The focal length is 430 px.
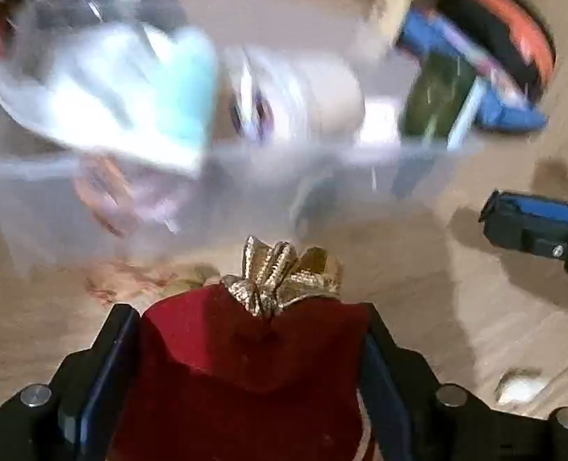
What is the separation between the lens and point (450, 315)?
0.243m

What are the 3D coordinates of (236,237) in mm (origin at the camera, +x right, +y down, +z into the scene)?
(-25, 3, 225)

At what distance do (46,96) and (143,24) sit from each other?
0.147 m

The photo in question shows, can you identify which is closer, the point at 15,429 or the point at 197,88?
the point at 15,429

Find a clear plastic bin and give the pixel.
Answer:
(52,200)

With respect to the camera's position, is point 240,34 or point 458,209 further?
point 458,209

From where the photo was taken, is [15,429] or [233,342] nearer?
[15,429]

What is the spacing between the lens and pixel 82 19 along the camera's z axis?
0.761 ft

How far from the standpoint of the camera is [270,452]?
0.301ft

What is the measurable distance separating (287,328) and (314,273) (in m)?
0.023

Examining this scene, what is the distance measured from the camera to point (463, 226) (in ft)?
0.988

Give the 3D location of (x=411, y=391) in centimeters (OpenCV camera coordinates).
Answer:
(2.6, 3.3, 8.0)

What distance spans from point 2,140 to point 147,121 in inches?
2.29

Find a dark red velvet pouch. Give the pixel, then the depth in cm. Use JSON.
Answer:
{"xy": [245, 393], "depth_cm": 9.9}

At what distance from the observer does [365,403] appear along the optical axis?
0.315 ft

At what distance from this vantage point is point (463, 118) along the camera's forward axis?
0.702ft

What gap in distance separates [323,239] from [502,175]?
22.7 cm

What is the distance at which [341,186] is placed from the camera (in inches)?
8.52

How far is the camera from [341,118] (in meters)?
0.209
